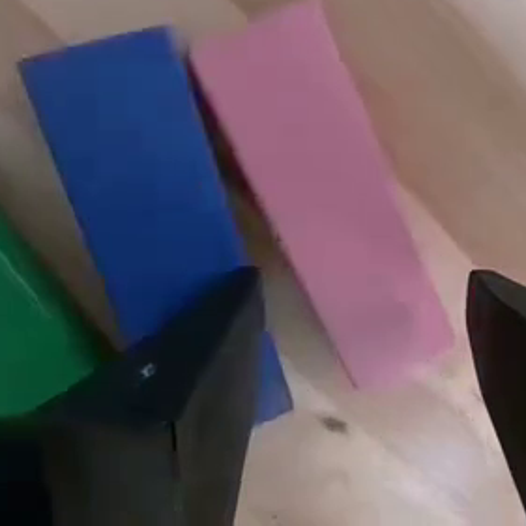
The length of the pink block seen at (x=272, y=70) is what (cm)? Use a full sentence.
A ruler laid along the pink block seen at (x=272, y=70) would read about 7.3 centimeters.
Estimate the distance between the camera and the pink block seen at (x=272, y=70). In cm, please. Use a full sentence.
The range from the camera to the pink block seen at (x=272, y=70) is 10.3 centimeters.
Please tell me the depth of the blue block seen at (x=109, y=85) as seen from the camera. In cm, please. Use a full sentence.
The scene depth at the blue block seen at (x=109, y=85) is 9.7 centimeters.
How wide must the gripper open to fit around the pink block seen at (x=272, y=70) (cm)? Use a full sentence.
The span of the pink block seen at (x=272, y=70) from edge to edge is 2.3 centimeters.
